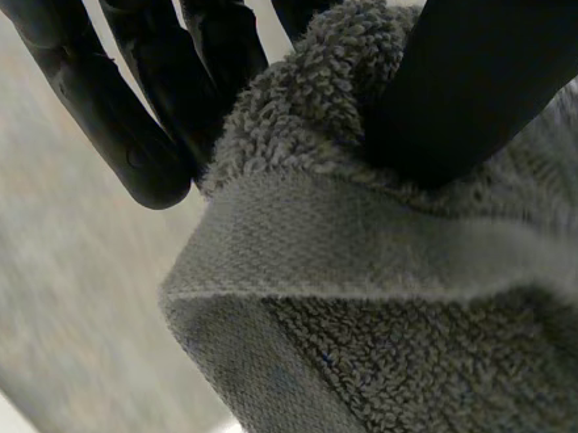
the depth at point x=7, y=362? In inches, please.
24.7 in
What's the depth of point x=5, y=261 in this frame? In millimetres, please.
608 mm
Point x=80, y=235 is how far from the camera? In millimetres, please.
623 mm
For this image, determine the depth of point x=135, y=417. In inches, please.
26.3 in
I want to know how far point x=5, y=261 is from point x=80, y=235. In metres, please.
0.091 m
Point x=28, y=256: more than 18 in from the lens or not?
yes
